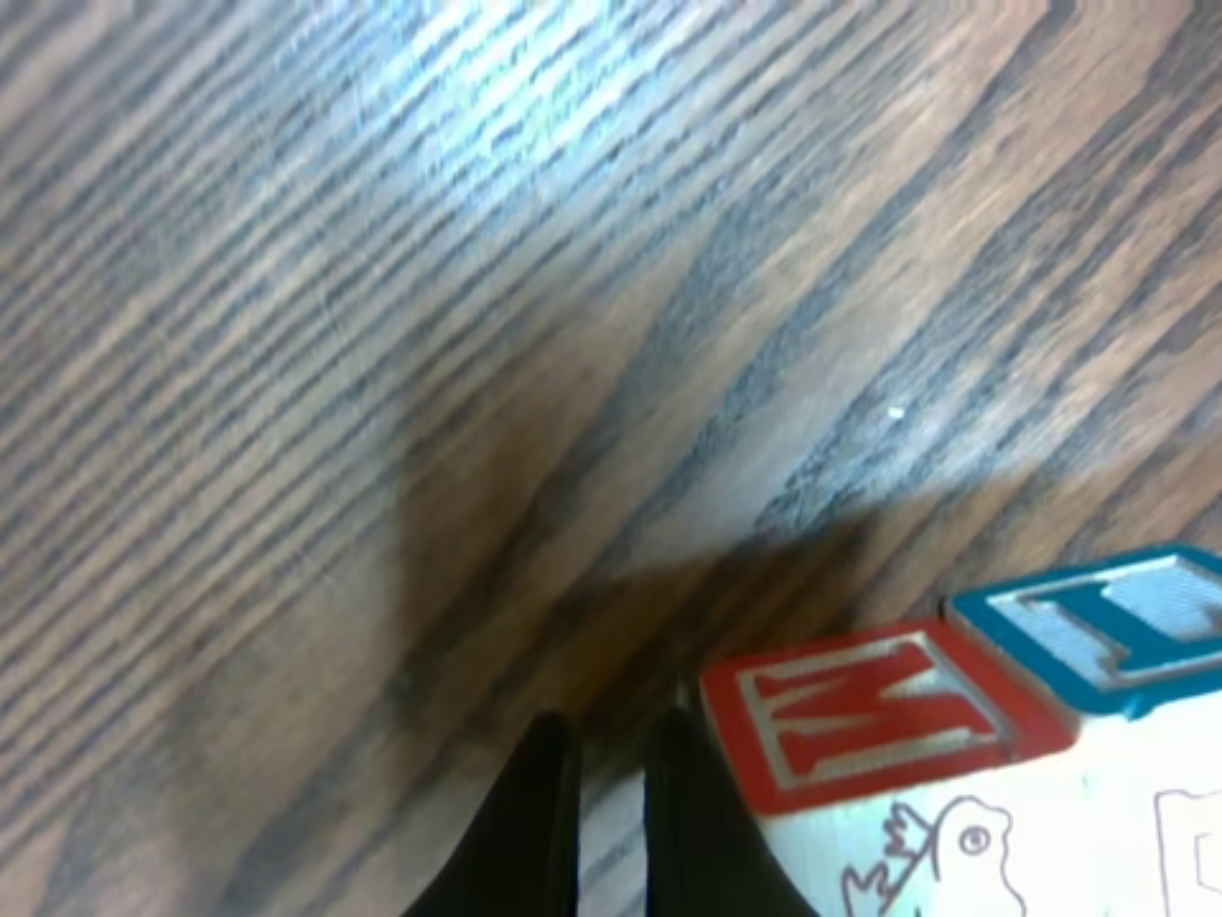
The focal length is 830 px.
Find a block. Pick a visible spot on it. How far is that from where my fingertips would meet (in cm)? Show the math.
Where the fingertips would meet: at (595, 754), depth ≈ 9.5 cm
Block: at (910, 780), depth ≈ 7.0 cm
Forward = object depth - fingertip depth = 7.0 - 9.5 = -2.5 cm
Right of the fingertips ≈ 2.7 cm
Down from the fingertips ≈ -0.6 cm
Distance = √(forward² + right² + down²) = √((-2.5)² + 2.7² + (-0.6)²) = 3.7 cm
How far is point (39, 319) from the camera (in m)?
0.09
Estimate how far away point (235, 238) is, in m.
0.09
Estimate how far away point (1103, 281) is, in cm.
9.1
